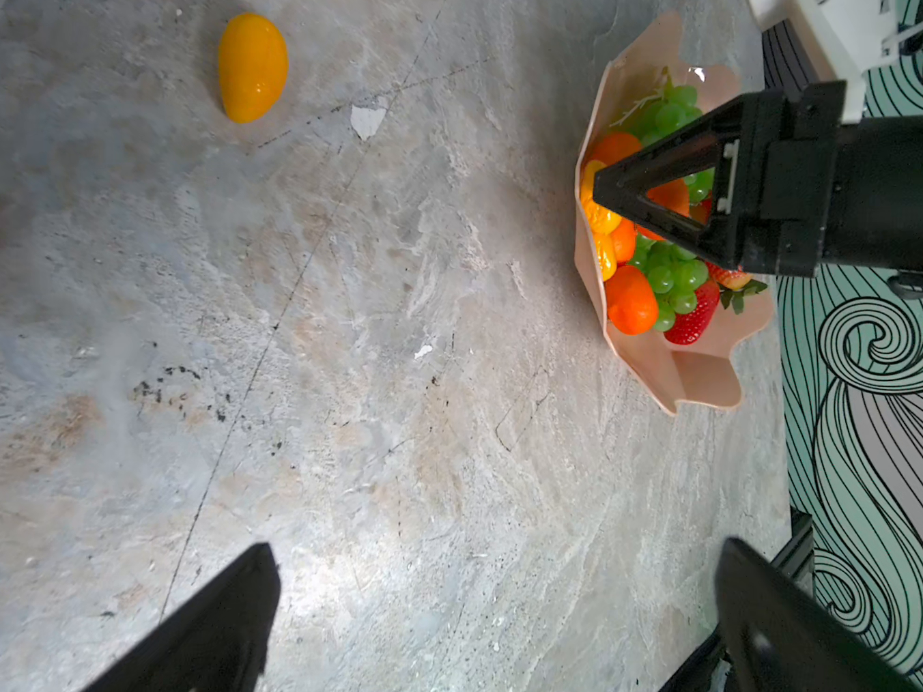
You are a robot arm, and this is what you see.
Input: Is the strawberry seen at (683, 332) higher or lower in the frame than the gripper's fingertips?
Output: higher
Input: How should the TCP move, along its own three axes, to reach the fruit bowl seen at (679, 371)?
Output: right: 4.9 in, down: 3.8 in, forward: 7.8 in
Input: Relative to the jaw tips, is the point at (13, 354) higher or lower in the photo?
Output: higher
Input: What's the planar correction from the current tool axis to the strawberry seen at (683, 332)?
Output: right: 5.4 in, down: 3.4 in
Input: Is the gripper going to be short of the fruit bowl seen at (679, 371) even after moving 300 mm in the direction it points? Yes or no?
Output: no
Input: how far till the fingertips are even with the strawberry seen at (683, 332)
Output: 9.0 in
